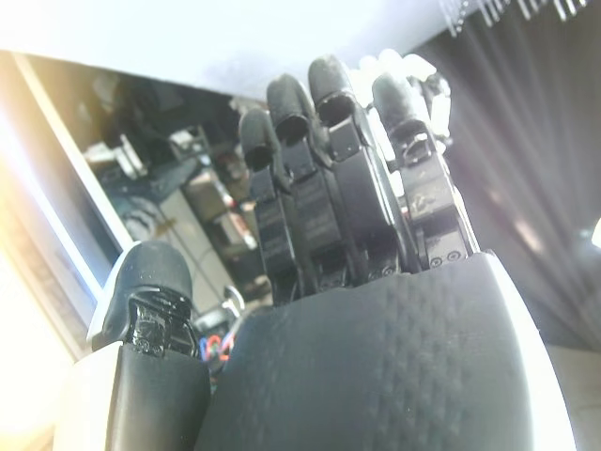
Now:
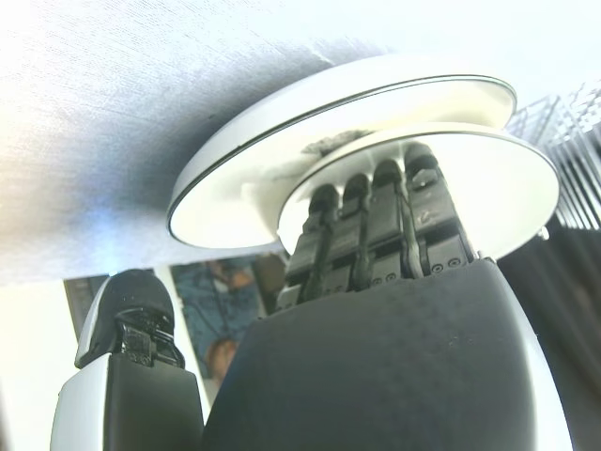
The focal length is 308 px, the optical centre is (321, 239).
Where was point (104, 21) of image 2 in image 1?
out of view
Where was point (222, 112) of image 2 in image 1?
out of view
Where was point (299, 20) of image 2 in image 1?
out of view
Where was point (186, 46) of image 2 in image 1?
out of view
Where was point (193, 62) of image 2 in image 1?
out of view
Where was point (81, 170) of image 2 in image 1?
out of view
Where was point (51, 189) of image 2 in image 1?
out of view
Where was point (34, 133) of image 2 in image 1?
out of view
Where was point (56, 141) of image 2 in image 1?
out of view
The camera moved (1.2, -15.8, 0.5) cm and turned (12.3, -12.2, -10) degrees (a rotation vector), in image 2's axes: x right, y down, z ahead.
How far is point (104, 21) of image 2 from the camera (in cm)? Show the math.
Match in image 1: out of view, so can't triangulate
Depth by eye ≈ 7.6 cm
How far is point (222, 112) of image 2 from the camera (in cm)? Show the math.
Match in image 1: out of view, so can't triangulate
Depth by eye ≈ 12.6 cm
